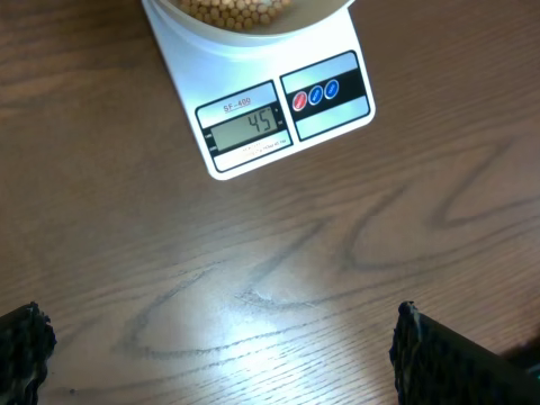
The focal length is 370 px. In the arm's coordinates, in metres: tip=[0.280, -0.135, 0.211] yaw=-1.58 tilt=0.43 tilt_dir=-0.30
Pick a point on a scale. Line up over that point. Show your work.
Scale: pixel (276, 96)
Where the gripper would land: (191, 231)
Gap right in the image ≈ 0.065 m
Gap up in the image ≈ 0.111 m
Image right, in the arm's axes = (cos(yaw), sin(yaw)) = (cos(-1.58), sin(-1.58)) = (-0.009, -1.000)
Image up, in the arm's axes = (-sin(yaw), cos(yaw)) = (1.000, -0.009)
Move = gap right * image right + gap up * image up = 0.065 * (-0.009, -1.000) + 0.111 * (1.000, -0.009) = (0.110, -0.066) m
Goal = tip + move = (0.280, -0.135) + (0.110, -0.066) = (0.390, -0.201) m
Length of the move = sqrt(0.110^2 + (-0.066)^2) = 0.128 m
Lined up before moving (within 0.02 m)? 0.128 >= 0.02, so no
